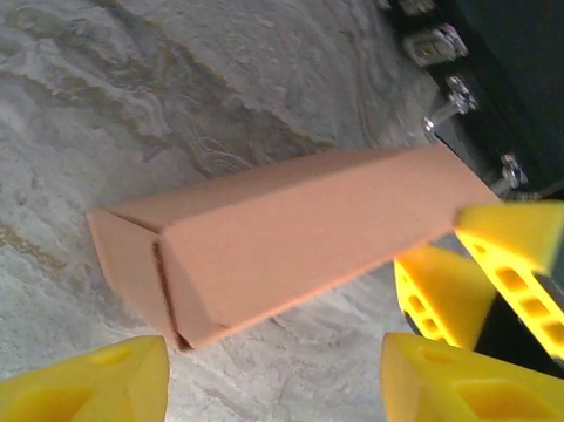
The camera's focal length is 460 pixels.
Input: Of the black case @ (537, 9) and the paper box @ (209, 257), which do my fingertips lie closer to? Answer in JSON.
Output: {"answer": "paper box"}
